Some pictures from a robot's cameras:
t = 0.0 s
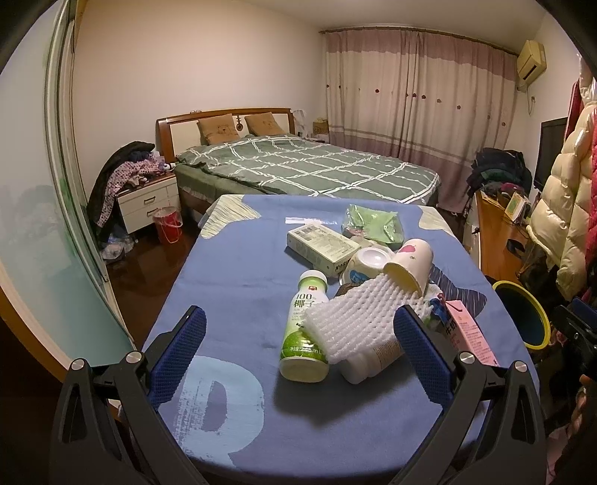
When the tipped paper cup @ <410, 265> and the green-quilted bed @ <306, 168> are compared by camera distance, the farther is the green-quilted bed.
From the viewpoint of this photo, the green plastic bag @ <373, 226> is 483 mm away.
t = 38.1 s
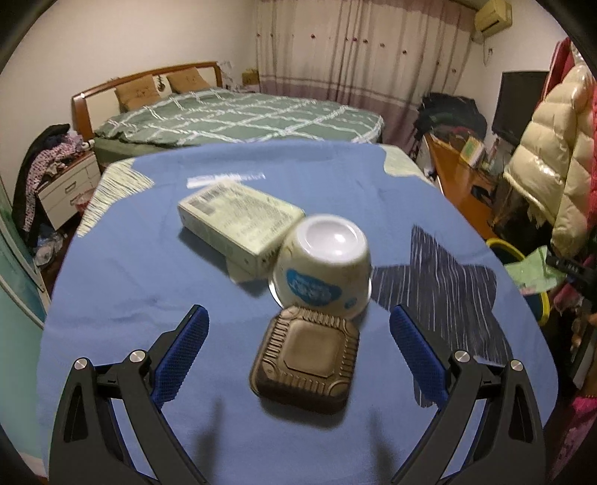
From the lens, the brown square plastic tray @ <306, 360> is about 126 mm away.
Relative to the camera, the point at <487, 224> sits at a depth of 667 mm.
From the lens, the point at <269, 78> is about 2639 mm away.
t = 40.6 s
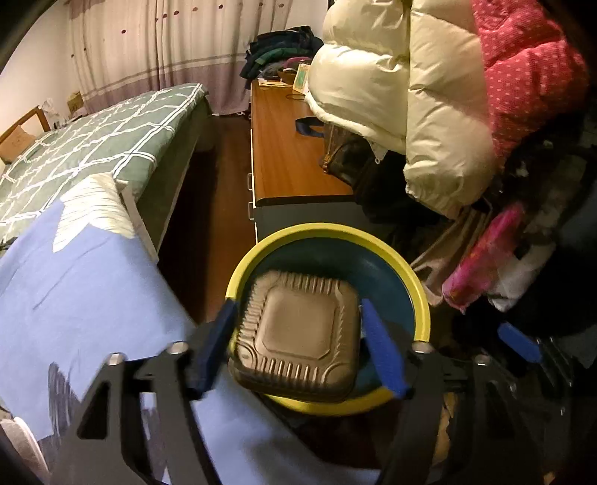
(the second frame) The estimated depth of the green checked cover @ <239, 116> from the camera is 1345 mm.
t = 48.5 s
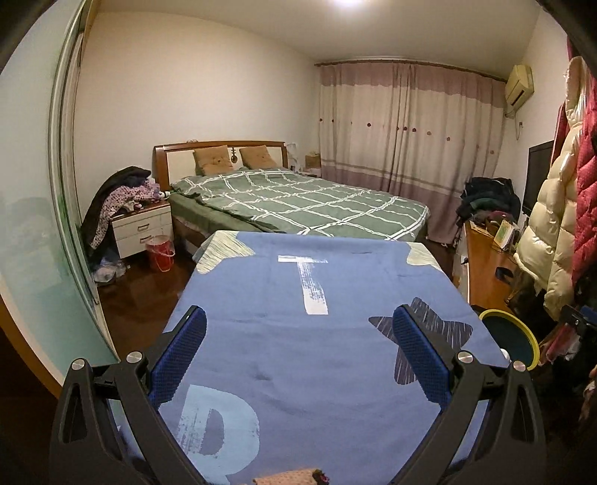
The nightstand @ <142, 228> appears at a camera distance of 1663 mm.
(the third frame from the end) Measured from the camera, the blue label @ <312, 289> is 163 mm away.
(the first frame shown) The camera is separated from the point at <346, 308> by 229 mm.
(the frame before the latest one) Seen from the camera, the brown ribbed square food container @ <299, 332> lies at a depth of 100 mm.
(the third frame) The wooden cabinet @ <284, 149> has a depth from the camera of 688 mm.
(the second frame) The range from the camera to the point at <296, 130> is 1103 mm.
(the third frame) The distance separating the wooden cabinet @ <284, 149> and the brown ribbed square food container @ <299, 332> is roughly 684 mm.
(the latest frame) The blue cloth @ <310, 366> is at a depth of 285 mm.
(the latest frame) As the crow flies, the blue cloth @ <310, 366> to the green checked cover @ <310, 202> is 1615 mm.
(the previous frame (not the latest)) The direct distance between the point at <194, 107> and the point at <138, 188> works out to 1009 mm.
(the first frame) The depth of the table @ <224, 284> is 350 mm.
